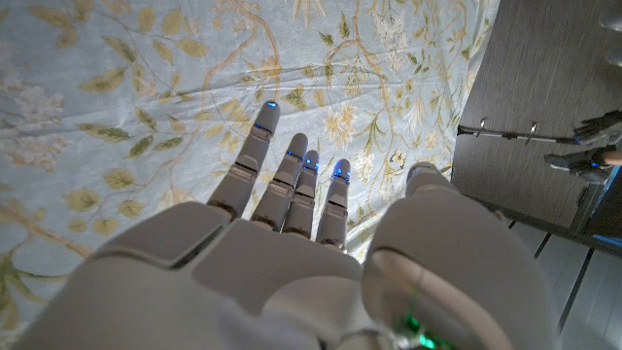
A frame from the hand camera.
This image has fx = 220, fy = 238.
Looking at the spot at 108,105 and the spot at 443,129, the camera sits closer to the spot at 108,105.
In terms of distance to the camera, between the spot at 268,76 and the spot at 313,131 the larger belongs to the spot at 313,131.
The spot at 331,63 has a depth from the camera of 46 cm.
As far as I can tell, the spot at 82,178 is 29 cm from the camera.
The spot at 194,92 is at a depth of 34 cm.
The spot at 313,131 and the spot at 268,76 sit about 14 cm from each other.
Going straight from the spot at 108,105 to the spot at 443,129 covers 91 cm.
